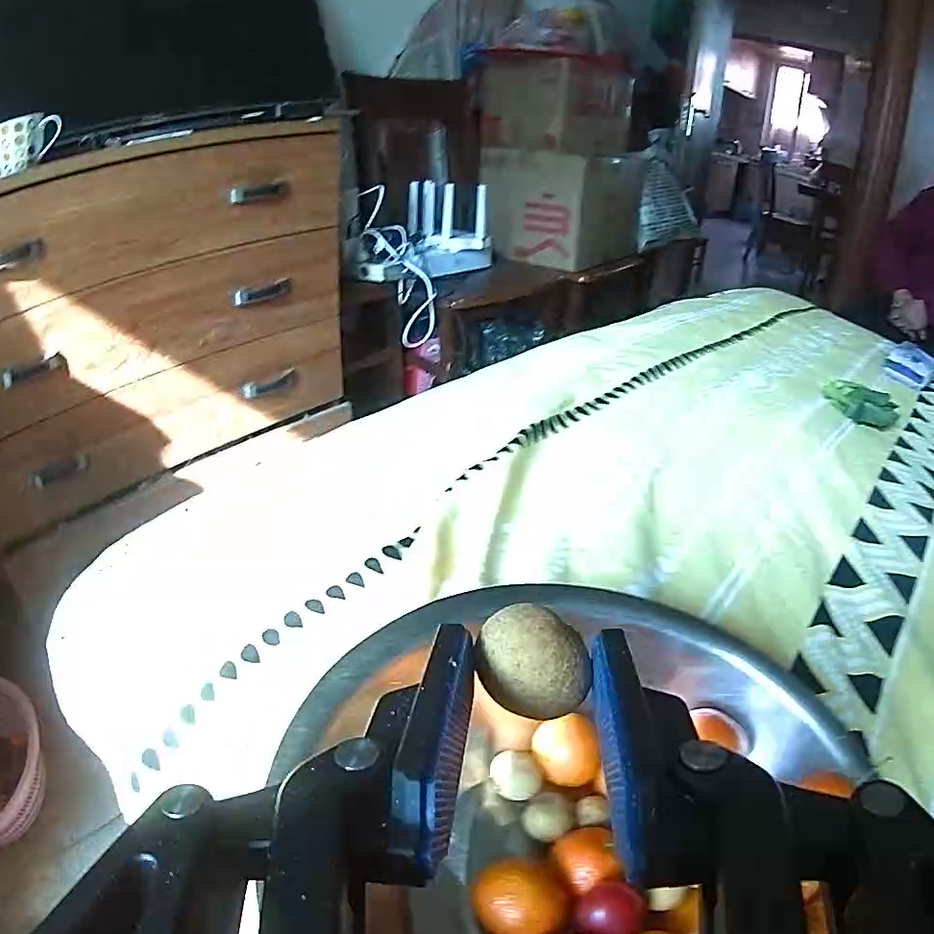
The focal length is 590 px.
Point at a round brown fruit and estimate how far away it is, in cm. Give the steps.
Pixel: (533, 660)
Edges: (497, 702), (568, 624)
Size in pixels = √((568 - 497)² + (702 - 624)²) = 105 px
Physical size ≈ 2.2 cm
Distance from the camera = focal length · physical size / size in pixels = 590 · 2.2 / 105 = 12.4 cm
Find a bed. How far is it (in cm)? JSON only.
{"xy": [685, 471], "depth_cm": 54.7}
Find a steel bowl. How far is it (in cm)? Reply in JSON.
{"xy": [743, 653], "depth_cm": 30.1}
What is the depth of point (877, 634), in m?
0.41
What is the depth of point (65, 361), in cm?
67.1
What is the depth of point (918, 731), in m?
0.33
